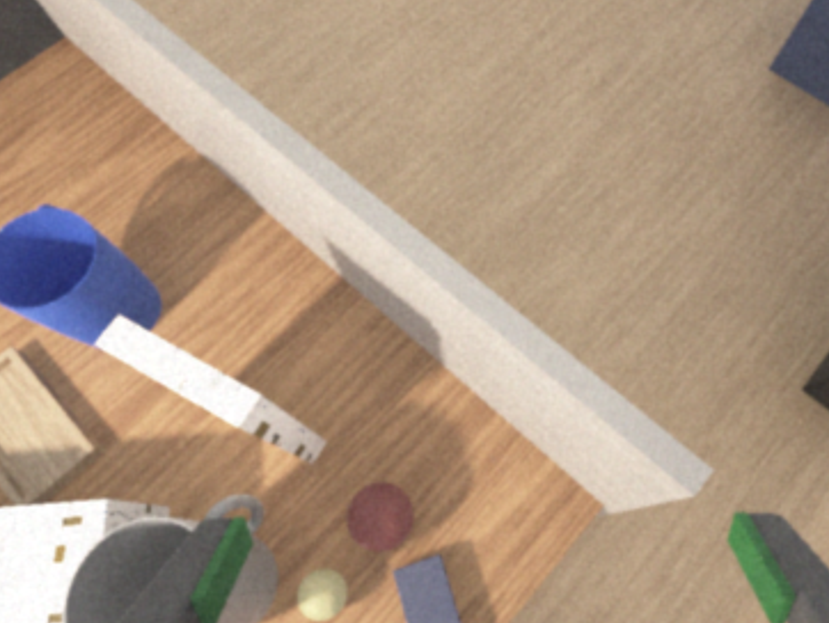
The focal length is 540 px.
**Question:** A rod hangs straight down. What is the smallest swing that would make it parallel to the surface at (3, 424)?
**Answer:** roughly 90 degrees

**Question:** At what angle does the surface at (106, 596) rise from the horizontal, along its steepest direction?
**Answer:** roughly 89 degrees

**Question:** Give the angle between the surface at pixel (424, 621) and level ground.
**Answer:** roughly 0 degrees

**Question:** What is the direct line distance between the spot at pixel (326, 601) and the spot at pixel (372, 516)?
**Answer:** roughly 7.6 cm

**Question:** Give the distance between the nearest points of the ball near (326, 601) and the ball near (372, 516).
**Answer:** roughly 2.9 cm

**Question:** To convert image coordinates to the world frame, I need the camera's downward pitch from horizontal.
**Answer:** roughly 65 degrees

